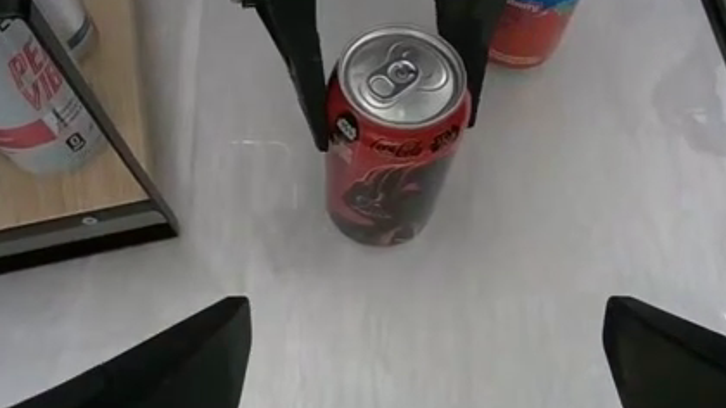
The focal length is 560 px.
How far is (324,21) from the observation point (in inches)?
15.90

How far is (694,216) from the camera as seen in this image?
347mm

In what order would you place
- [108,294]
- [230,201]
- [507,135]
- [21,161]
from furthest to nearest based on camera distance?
[507,135] → [230,201] → [108,294] → [21,161]

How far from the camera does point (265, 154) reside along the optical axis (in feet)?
1.166

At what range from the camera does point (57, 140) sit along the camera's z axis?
0.890ft

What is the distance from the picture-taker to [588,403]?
0.971ft

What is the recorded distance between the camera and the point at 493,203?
1.137ft

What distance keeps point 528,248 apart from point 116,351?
241 millimetres

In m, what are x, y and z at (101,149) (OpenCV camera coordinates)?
(-0.137, -0.028, 0.294)

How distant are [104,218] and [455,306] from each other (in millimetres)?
197

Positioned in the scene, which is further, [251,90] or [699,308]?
[251,90]

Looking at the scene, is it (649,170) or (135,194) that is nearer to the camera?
(135,194)

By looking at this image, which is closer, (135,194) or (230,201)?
(135,194)

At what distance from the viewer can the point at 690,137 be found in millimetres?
374

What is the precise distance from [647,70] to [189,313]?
34.9 cm

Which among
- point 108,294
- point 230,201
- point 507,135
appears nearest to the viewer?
point 108,294

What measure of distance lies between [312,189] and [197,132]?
84mm

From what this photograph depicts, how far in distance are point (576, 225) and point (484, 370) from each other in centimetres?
10.9

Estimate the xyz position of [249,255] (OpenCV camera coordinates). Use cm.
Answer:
(-6.6, 3.0, 32.6)

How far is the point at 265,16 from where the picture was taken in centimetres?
21.6

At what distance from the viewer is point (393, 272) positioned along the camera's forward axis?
32.5cm

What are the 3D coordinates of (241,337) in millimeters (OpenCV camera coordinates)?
(-22, 24, 100)

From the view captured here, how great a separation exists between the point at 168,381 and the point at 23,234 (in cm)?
26.5
